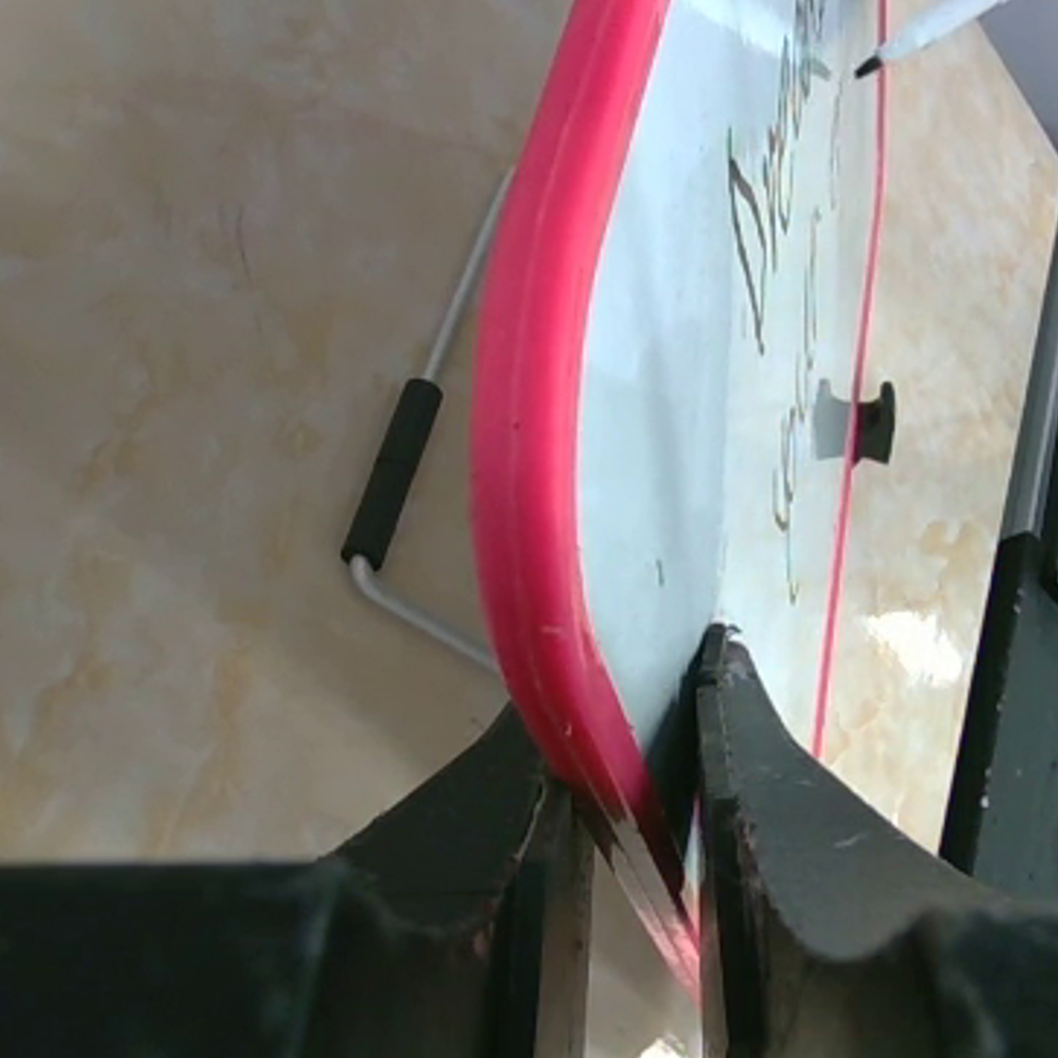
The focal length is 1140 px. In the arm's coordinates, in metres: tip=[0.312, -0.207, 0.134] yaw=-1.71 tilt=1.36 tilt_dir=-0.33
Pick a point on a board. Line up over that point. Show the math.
Board: pixel (686, 240)
Going straight down, the gripper lands at: (242, 798)
Error right in the image ~ -0.030 m, ignoring height (the point only appears right of the landing spot because of the viewpoint)
Error up in the image ~ 0.030 m
Image right, in the arm's axes = (cos(yaw), sin(yaw)) = (cos(-1.71), sin(-1.71)) = (-0.139, -0.990)
Image up, in the arm's axes = (-sin(yaw), cos(yaw)) = (0.990, -0.139)
Move = error right * image right + error up * image up = -0.030 * (-0.139, -0.990) + 0.030 * (0.990, -0.139) = (0.034, 0.026) m
Target = tip + move = (0.312, -0.207) + (0.034, 0.026) = (0.346, -0.181) m
Length of the move = sqrt(0.034**2 + 0.026**2) = 0.043 m
Lined up to begin with (within 0.02 m)? 0.043 >= 0.02, so no
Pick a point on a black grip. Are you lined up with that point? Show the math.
Black grip: pixel (400, 453)
Going straight down, the gripper lands at: (242, 798)
Error right in the image ~ 0.025 m
Error up in the image ~ 0.086 m
Image right, in the arm's axes = (cos(yaw), sin(yaw)) = (cos(-1.71), sin(-1.71)) = (-0.139, -0.990)
Image up, in the arm's axes = (-sin(yaw), cos(yaw)) = (0.990, -0.139)
Move = error right * image right + error up * image up = 0.025 * (-0.139, -0.990) + 0.086 * (0.990, -0.139) = (0.082, -0.037) m
Target = tip + move = (0.312, -0.207) + (0.082, -0.037) = (0.394, -0.244) m
Length of the move = sqrt(0.082**2 + (-0.037)**2) = 0.090 m
Lined up (within 0.02 m)? 0.090 >= 0.02, so no
